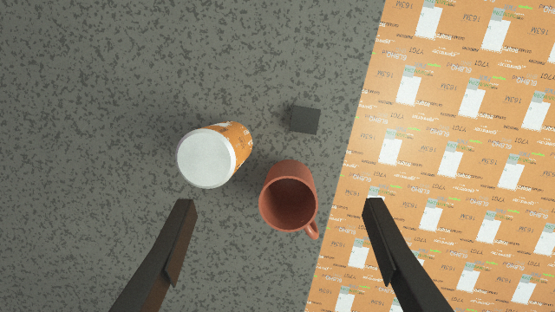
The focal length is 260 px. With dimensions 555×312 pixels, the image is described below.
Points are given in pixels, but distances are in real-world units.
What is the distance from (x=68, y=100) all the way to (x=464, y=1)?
142.2 centimetres

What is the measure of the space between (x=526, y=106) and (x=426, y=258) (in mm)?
848

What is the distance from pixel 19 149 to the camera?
417 millimetres

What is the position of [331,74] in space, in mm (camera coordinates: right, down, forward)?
(76, -115, 363)

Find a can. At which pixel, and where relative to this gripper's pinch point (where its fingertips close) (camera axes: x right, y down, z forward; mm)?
[212,153], offset (-69, -29, 135)

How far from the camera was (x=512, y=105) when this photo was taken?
45.64 inches

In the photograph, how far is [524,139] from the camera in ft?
3.888

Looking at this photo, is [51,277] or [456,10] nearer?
[51,277]

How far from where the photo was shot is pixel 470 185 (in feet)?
4.082

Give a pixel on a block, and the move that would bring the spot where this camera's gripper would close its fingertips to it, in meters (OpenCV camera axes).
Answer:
(304, 120), offset (0.037, -0.077, 0.225)

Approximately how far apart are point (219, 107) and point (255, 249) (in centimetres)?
23.4

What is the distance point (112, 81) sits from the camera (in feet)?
1.263

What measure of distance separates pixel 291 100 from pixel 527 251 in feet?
5.359

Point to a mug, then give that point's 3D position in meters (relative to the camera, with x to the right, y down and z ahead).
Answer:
[290, 198], at (0.019, 0.066, 0.400)

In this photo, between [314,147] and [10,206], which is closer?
[314,147]

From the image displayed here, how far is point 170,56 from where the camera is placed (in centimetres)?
37.2

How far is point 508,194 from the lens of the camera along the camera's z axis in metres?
1.241

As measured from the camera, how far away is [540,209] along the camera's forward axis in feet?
4.086

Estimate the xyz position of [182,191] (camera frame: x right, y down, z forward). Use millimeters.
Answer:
(-152, 58, 414)

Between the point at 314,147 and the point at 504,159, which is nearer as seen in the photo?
the point at 314,147
